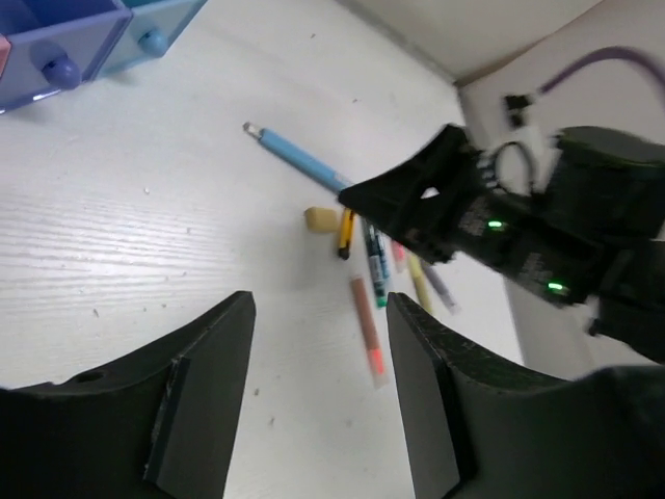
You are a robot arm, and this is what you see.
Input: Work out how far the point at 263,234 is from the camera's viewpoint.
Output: 36.3 cm
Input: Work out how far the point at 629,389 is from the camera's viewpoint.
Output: 3.3 cm
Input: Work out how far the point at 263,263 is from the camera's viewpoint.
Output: 35.5 cm
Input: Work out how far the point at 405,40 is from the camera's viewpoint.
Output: 71.3 cm
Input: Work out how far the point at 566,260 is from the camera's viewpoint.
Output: 26.5 cm
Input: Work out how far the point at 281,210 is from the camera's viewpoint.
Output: 38.6 cm
